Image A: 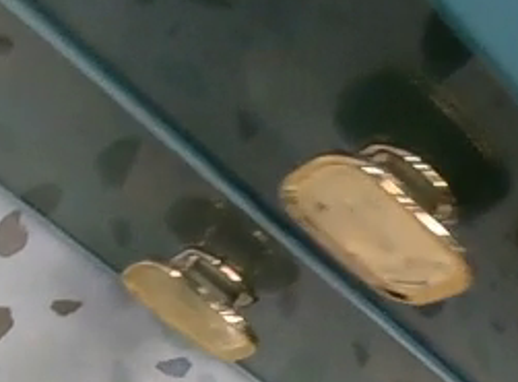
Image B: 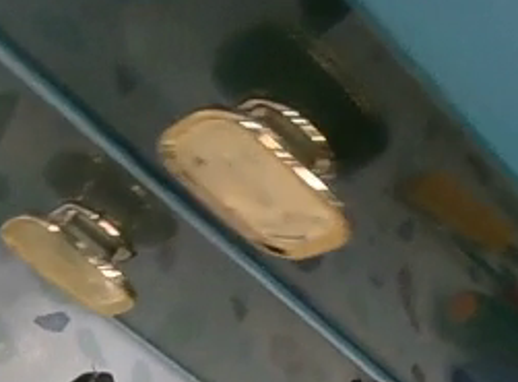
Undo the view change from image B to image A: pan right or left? right
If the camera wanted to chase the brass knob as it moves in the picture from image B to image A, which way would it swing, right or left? right
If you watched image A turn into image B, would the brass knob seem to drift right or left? left
